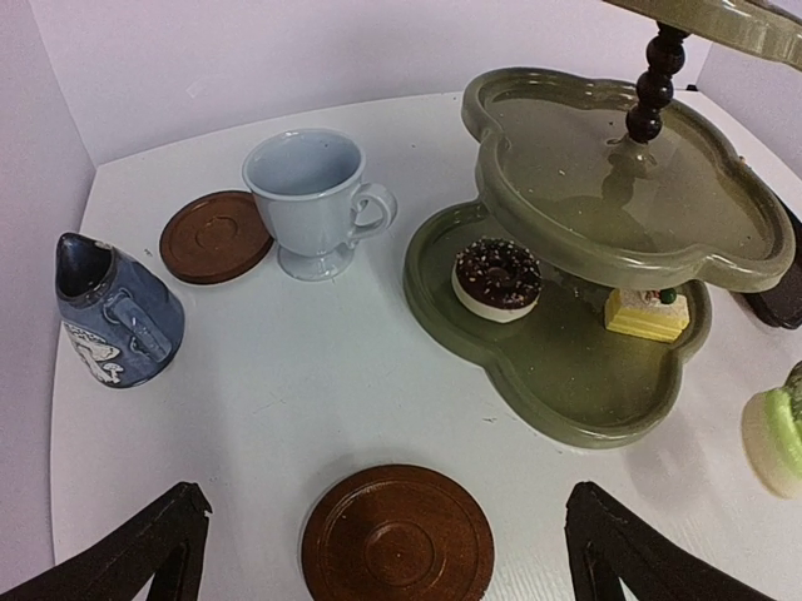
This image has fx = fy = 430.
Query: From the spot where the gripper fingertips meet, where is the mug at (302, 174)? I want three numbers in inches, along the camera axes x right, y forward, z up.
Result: (-2.6, 9.0, 5.8)
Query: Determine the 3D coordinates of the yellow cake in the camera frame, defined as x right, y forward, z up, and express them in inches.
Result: (7.6, 11.3, -0.6)
